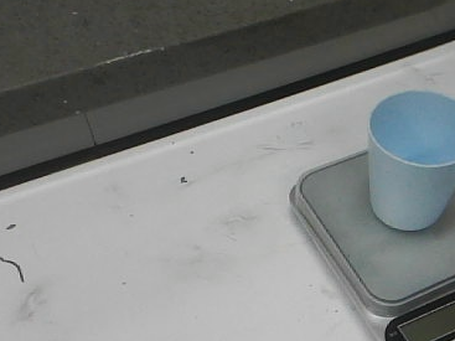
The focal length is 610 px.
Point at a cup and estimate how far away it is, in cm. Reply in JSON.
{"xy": [423, 132], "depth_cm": 44.2}
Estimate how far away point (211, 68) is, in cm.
54.2
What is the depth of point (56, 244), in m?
0.498
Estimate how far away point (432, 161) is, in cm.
44.5
